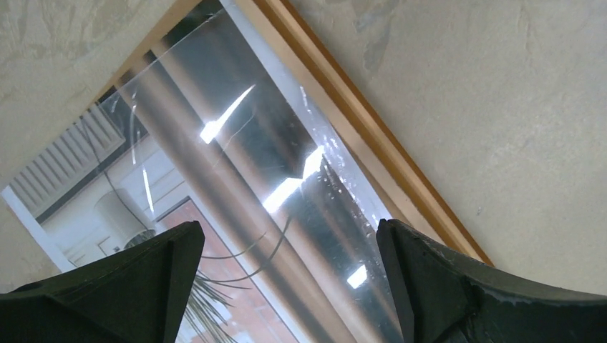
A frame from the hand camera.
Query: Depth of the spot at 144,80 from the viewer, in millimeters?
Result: 236 mm.
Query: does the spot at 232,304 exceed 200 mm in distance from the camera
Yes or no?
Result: Yes.
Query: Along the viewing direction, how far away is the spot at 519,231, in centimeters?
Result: 21.9 cm.
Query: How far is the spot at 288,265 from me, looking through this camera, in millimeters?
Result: 255 mm.
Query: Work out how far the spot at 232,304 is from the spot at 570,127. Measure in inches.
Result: 11.4 in.
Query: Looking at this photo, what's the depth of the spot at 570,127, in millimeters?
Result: 197 mm.
